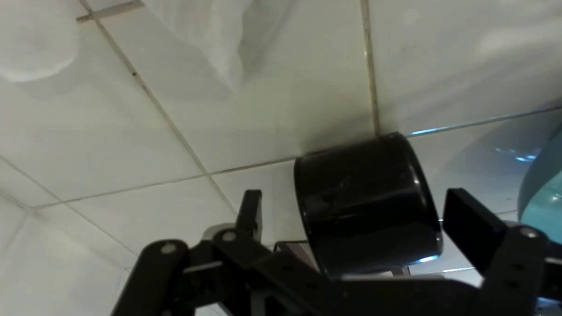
Could you estimate how far the white tiled counter at (277, 104) is from the camera? About 18.5 centimetres.
Let me know the depth of the surface at (450, 290). About 9.0 centimetres.
Estimate the real-world distance between the white tiled counter at (277, 104) and the surface at (195, 265). About 10.1 centimetres.
What's the distance between the surface at (263, 58) and the surface at (522, 20)? About 11.6 centimetres.
What is the true 3D distance from the surface at (62, 117) to the surface at (450, 290)? About 20.7 centimetres.
From this vantage point, how far off is the surface at (522, 20)? About 14.8 centimetres.
which is nearer, the surface at (62, 117) or the surface at (369, 270) The surface at (369, 270).
